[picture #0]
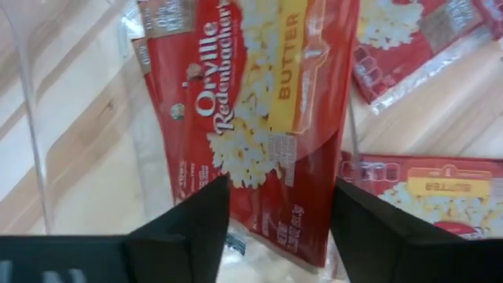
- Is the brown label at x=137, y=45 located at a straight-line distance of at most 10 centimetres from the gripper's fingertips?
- no
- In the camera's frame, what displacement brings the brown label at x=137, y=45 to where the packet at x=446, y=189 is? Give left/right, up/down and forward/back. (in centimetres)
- right by 25.3 centimetres; down by 11.9 centimetres; back by 1.2 centimetres
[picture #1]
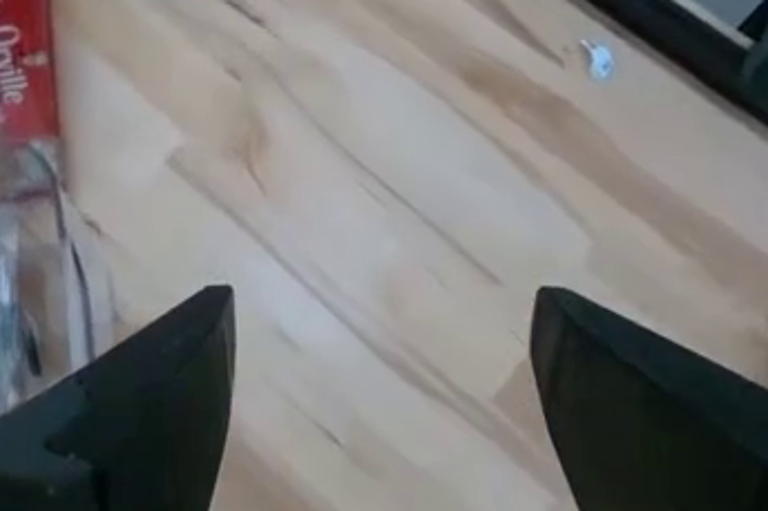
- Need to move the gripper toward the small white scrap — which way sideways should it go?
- right
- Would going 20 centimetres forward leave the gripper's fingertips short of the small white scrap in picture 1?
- yes
